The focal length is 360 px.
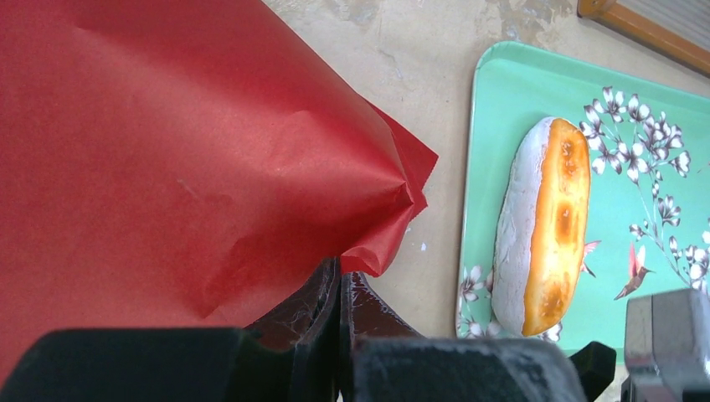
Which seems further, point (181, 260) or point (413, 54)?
point (413, 54)

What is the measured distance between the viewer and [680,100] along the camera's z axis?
0.425 meters

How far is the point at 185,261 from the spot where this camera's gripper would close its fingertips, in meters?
0.149

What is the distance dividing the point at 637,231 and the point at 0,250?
1.875 ft

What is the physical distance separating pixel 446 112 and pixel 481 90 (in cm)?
4.4

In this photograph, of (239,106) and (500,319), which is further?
(500,319)

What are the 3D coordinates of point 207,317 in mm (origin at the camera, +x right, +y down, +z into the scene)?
(-108, 80, 254)

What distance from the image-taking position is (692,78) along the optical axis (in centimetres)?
44.4

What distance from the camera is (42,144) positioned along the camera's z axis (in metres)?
0.235

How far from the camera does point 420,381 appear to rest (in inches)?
1.19

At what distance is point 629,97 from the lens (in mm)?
406

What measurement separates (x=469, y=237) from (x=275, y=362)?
1.028 ft

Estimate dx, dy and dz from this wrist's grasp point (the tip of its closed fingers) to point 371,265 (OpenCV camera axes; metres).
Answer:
(0.012, 0.000, -0.007)

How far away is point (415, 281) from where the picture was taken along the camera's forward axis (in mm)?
320

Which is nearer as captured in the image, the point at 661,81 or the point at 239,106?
the point at 239,106

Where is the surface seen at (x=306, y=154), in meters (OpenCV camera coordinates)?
(-0.028, -0.026, 0.187)

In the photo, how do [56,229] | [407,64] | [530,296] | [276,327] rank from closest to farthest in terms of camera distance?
[276,327]
[56,229]
[530,296]
[407,64]

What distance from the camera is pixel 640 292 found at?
402mm

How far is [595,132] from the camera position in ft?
1.271

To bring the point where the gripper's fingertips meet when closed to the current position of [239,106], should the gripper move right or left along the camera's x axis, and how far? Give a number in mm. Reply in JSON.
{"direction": "left", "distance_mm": 61}

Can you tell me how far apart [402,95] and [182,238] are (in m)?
0.213

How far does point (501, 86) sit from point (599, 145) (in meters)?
0.136

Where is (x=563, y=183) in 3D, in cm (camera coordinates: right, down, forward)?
(18.0, -1.8, 31.7)

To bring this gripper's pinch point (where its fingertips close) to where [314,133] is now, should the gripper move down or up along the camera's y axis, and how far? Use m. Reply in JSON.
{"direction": "up", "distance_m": 0.061}

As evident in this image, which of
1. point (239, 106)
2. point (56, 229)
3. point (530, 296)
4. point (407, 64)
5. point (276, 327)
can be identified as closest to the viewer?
point (276, 327)

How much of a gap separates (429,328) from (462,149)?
168mm

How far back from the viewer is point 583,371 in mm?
174
